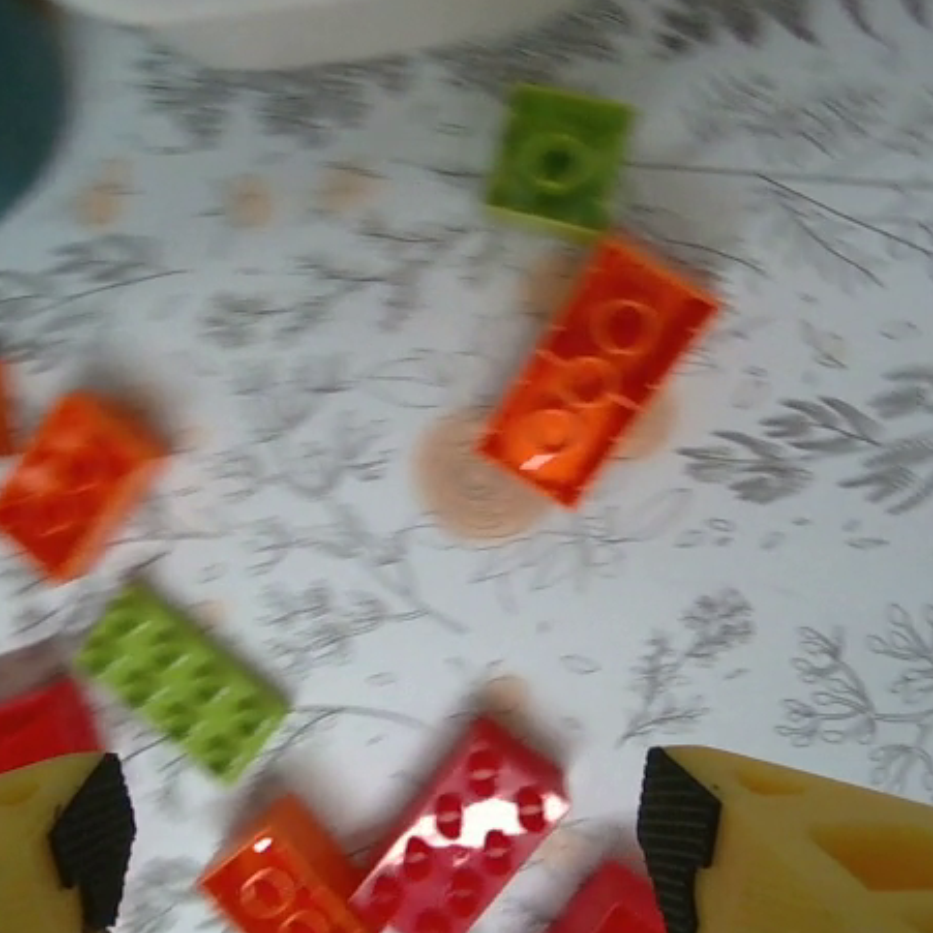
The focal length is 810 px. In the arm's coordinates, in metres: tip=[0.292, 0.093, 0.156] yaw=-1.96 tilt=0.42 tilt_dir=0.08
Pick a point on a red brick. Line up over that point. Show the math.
Red brick: pixel (464, 836)
Where the gripper would land: (477, 567)
Gap right in the image ≈ -0.002 m
Gap up in the image ≈ -0.073 m
Image right, in the arm's axes = (cos(yaw), sin(yaw)) = (cos(-1.96), sin(-1.96)) = (-0.379, -0.925)
Image up, in the arm's axes = (-sin(yaw), cos(yaw)) = (0.925, -0.379)
Move = gap right × image right + gap up × image up = -0.002 × (-0.379, -0.925) + (-0.073) × (0.925, -0.379) = (-0.067, 0.030) m
Target = tip + move = (0.292, 0.093) + (-0.067, 0.030) = (0.225, 0.123) m
Distance to move = √((-0.067)² + 0.030²) = 0.073 m
Lined up already (within 0.02 m)? 0.073 ≥ 0.02, so no
